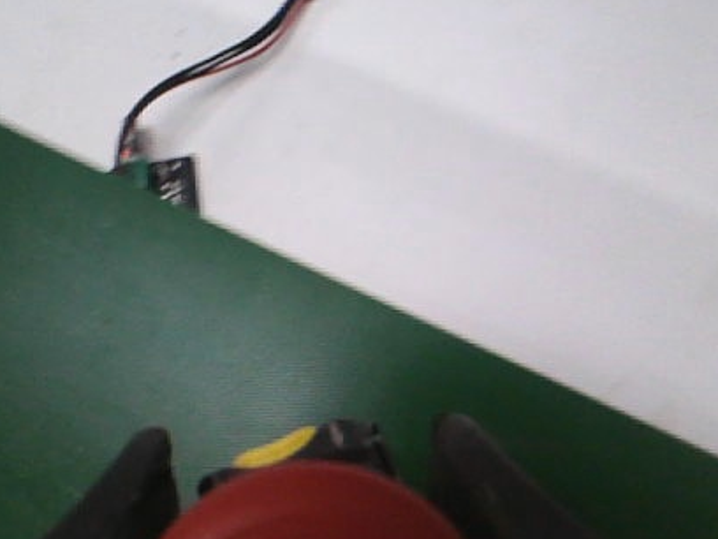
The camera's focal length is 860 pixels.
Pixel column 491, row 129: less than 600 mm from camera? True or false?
True

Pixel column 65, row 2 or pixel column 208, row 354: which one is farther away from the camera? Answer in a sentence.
The farther one is pixel column 65, row 2.

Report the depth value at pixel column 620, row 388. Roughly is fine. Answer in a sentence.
I'd say 278 mm.

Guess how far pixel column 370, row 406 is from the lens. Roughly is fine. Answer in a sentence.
It's about 219 mm away.

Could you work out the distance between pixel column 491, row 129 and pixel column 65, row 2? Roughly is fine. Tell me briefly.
About 163 mm.

